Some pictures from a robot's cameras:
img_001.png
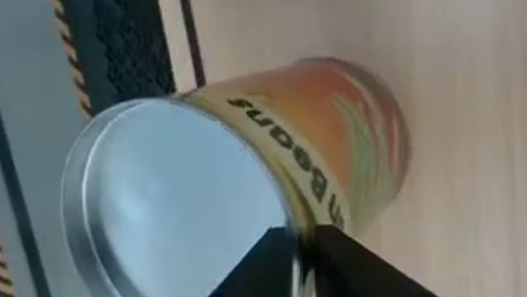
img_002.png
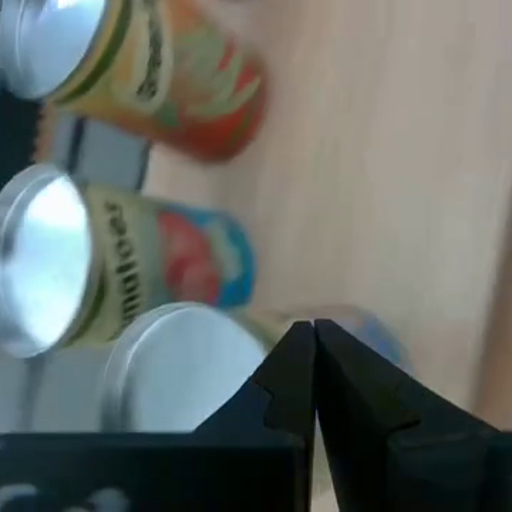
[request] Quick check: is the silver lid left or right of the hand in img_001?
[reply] left
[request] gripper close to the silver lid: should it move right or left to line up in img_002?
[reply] left
